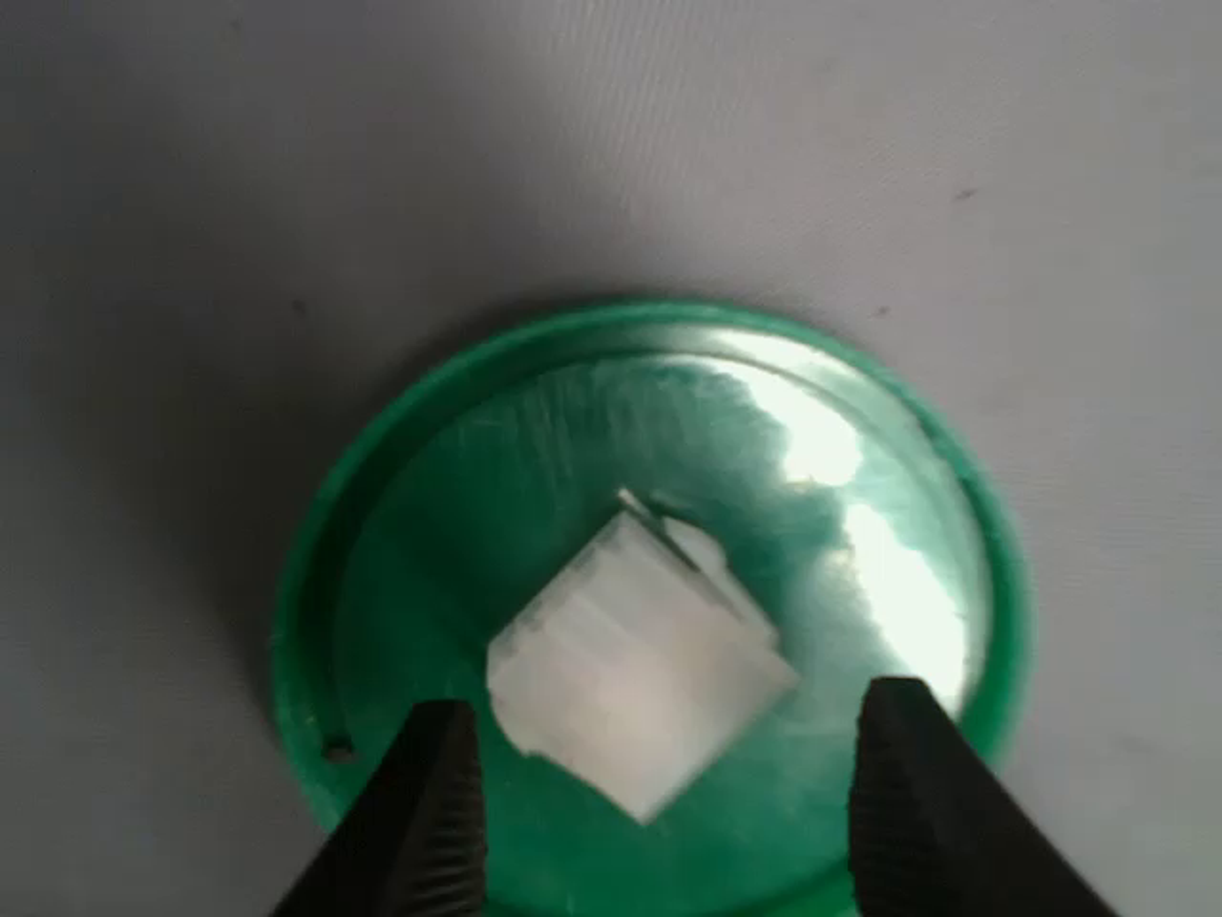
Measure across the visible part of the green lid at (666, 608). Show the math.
True span ≈ 9.0 cm
Opposite edges: (277, 608), (1026, 608)
Span in the image = 1026 - 277 = 749 px
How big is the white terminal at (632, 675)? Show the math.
True span ≈ 3.2 cm
Opposite edges: (557, 764), (726, 567)
Span in the image = √((726 - 557)² + (764 - 567)²) = 260 px
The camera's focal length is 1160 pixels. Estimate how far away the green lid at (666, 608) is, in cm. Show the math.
Depth = focal length · true span / span in the image = 1160 · 9.0 / 749 = 13.9 cm
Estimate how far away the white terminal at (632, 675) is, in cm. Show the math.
Depth = focal length · true span / span in the image = 1160 · 3.2 / 260 = 14.3 cm
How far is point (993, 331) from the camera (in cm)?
13.5
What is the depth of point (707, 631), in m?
0.139
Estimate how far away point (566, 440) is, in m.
0.133
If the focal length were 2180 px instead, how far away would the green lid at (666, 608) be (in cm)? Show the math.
Depth = focal length · true span / span in the image = 2180 · 9.0 / 749 = 26.2 cm
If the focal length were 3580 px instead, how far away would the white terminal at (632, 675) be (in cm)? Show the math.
Depth = focal length · true span / span in the image = 3580 · 3.2 / 260 = 44.1 cm
